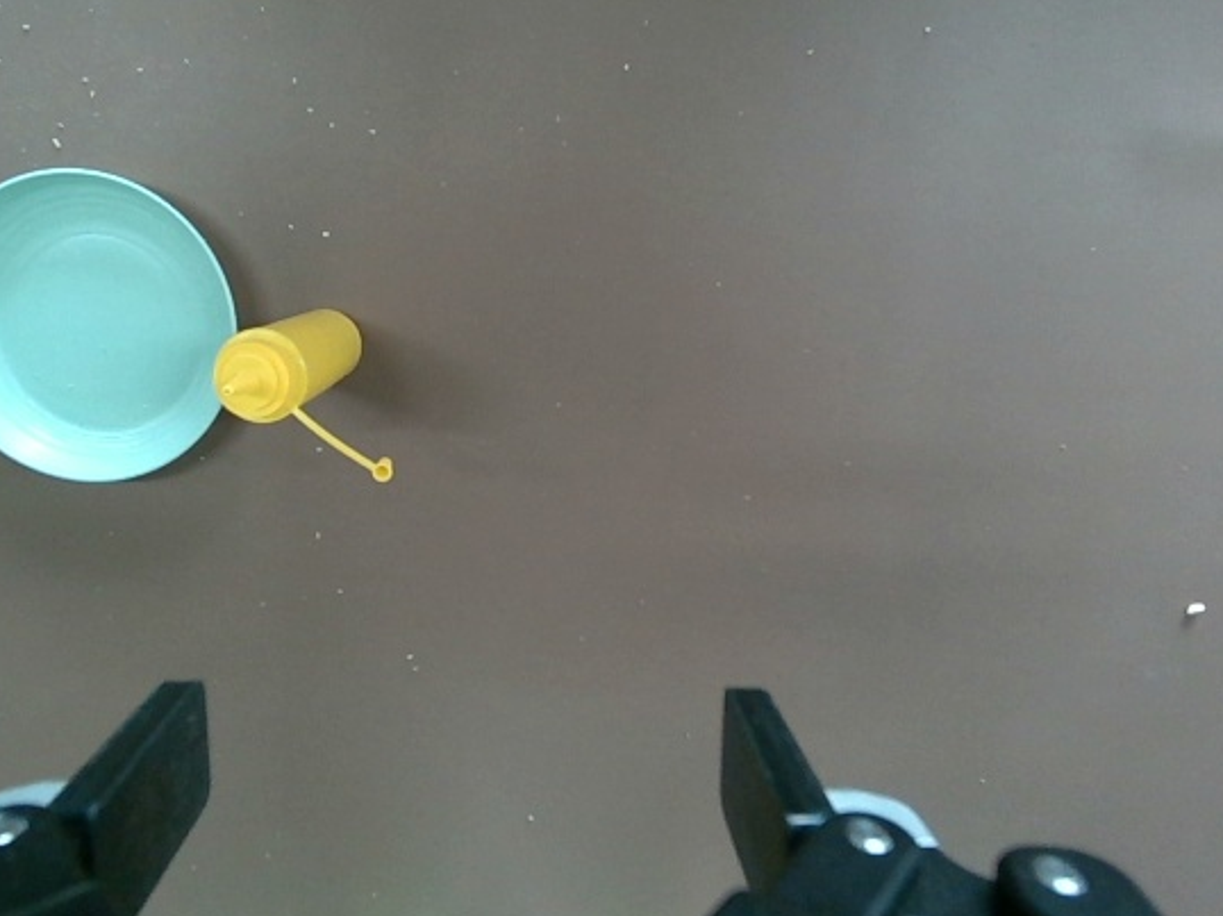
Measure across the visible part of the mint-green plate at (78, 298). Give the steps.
True size ≈ 19.9 cm
Opposite edges: (48, 474), (107, 173)
Size in the image = √((107 - 48)² + (474 - 173)²) = 307 px
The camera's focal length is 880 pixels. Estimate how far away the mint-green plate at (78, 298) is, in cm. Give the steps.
Depth = focal length × true size / size in the image = 880 × 19.9 / 307 = 57.0 cm
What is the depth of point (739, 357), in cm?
57.2
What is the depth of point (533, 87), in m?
0.543
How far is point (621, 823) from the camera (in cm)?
63.6
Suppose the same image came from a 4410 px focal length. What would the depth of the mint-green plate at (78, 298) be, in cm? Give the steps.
Depth = focal length × true size / size in the image = 4410 × 19.9 / 307 = 285.9 cm
